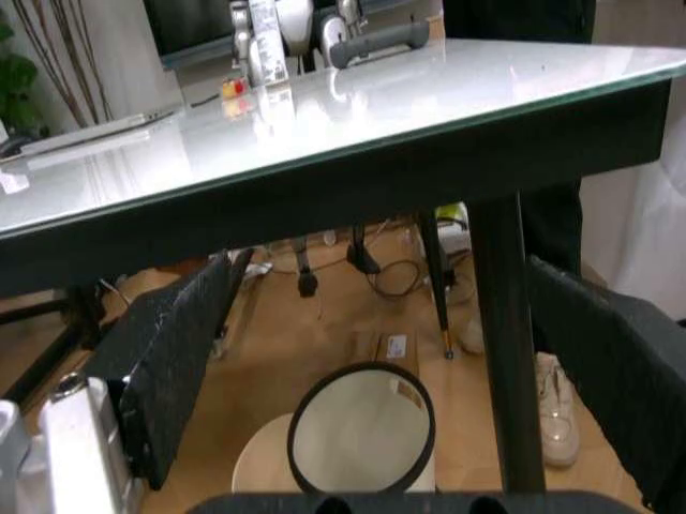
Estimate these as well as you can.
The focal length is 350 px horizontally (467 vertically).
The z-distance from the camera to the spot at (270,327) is 162.2 centimeters.
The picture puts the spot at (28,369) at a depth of 160.9 centimeters.
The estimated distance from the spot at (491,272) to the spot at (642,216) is 85.3 centimeters.
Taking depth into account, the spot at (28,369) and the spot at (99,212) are 190.5 centimeters apart.
